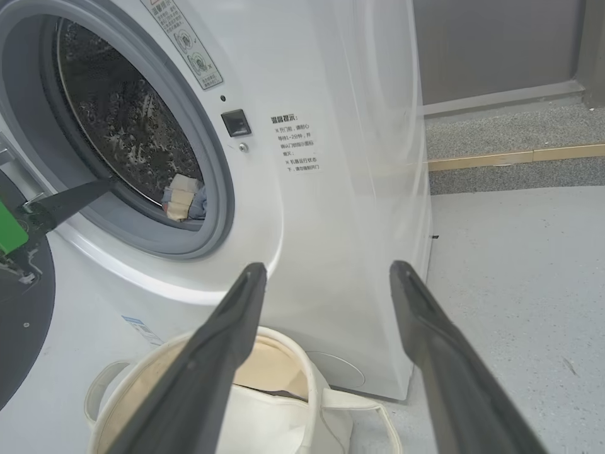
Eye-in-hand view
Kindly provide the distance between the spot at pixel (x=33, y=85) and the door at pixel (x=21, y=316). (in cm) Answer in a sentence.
Between the spot at pixel (x=33, y=85) and the door at pixel (x=21, y=316), the distance is 31.8cm.
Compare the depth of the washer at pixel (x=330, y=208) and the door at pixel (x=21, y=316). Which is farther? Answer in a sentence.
Of the washer at pixel (x=330, y=208) and the door at pixel (x=21, y=316), the one sitting further away is the door.
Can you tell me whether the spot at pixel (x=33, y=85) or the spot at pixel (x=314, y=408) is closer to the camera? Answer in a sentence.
Of the spot at pixel (x=314, y=408) and the spot at pixel (x=33, y=85), the one nearer the lens is the spot at pixel (x=314, y=408).
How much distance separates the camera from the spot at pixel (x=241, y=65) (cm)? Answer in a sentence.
The spot at pixel (x=241, y=65) lies at roughly 22.7cm from the camera.
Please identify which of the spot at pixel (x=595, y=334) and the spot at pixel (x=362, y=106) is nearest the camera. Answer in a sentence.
Of the spot at pixel (x=595, y=334) and the spot at pixel (x=362, y=106), the shallower in depth is the spot at pixel (x=362, y=106).
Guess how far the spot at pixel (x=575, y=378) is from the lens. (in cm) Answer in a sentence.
The z-distance from the camera to the spot at pixel (x=575, y=378) is 43.0cm.
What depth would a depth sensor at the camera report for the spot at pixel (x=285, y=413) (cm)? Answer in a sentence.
The image puts the spot at pixel (x=285, y=413) at a depth of 46.7cm.
